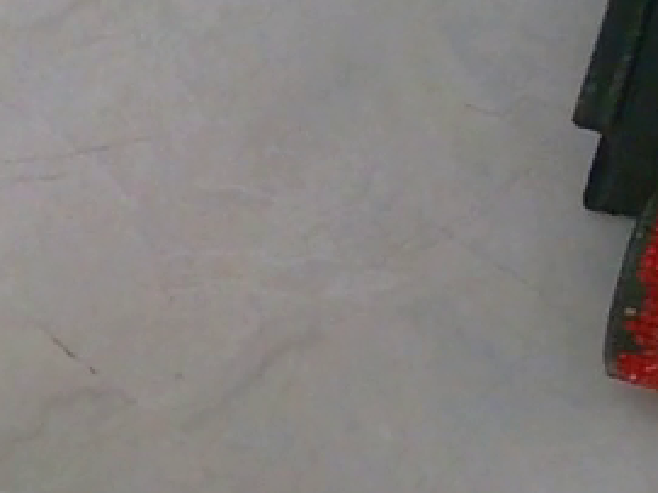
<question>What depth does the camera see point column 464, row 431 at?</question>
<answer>About 21.1 cm.</answer>
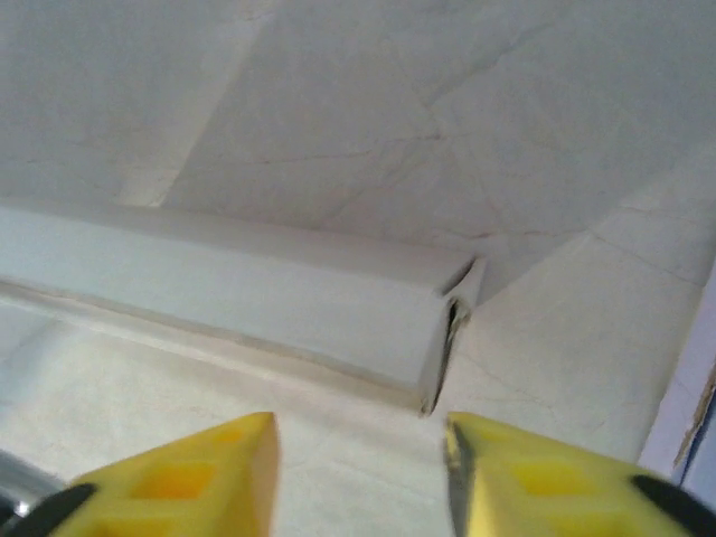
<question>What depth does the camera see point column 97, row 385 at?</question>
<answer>About 30.6 cm.</answer>
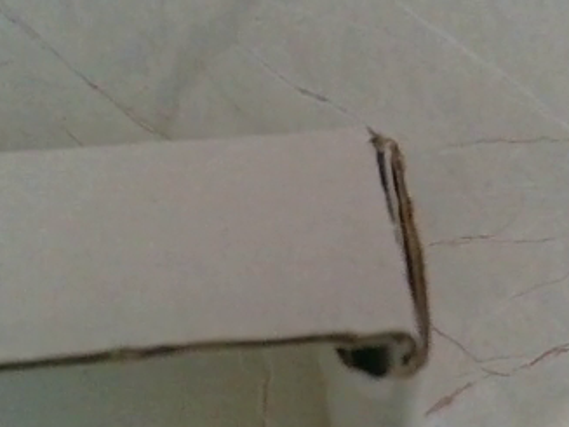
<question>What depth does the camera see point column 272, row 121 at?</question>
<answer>About 11.5 cm.</answer>
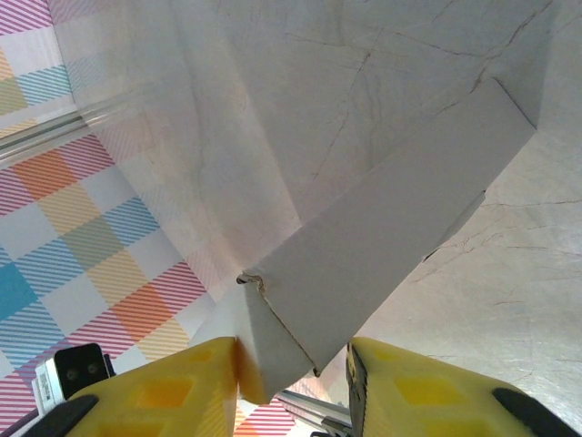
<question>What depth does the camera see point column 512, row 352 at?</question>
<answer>About 20.7 cm.</answer>
